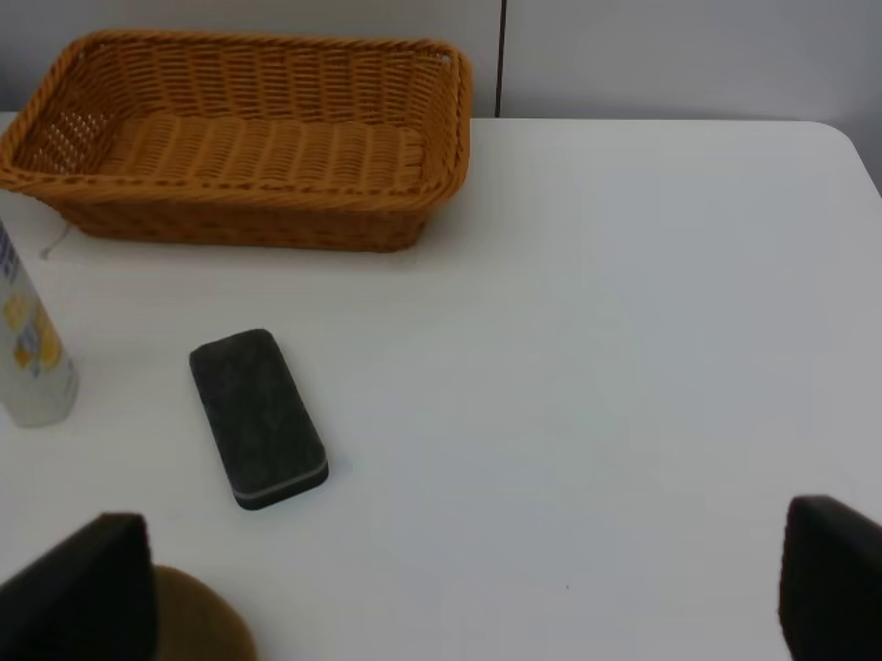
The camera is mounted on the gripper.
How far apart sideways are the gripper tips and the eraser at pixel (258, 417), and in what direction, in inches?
left by 3.9 inches

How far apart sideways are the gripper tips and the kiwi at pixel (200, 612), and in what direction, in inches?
left by 4.2 inches

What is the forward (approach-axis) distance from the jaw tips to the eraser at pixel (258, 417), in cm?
29.7 centimeters

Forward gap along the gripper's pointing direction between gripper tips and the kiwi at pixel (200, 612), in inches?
7.5 inches

